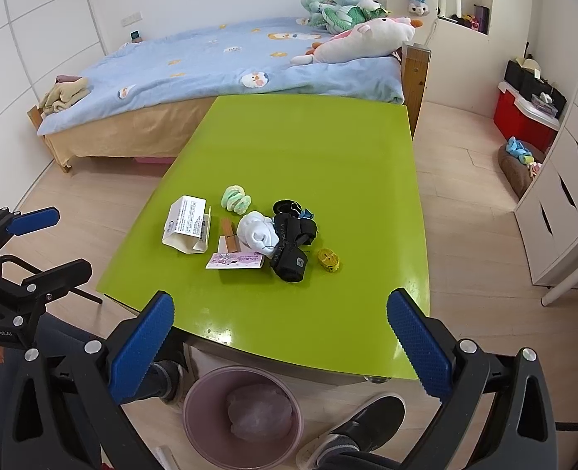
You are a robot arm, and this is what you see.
- Which is farther away in this picture, the spot at pixel (287, 56) or the spot at pixel (180, 47)?
- The spot at pixel (180, 47).
- Which sits further from the lens, the spot at pixel (474, 121) or the spot at pixel (152, 320)?
- The spot at pixel (474, 121).
- Which is nearer to the camera, would you say: the spot at pixel (453, 51) or the spot at pixel (115, 263)?
- The spot at pixel (115, 263).
- What's the camera's distance to the spot at pixel (318, 141)?
- Around 45.7 cm.
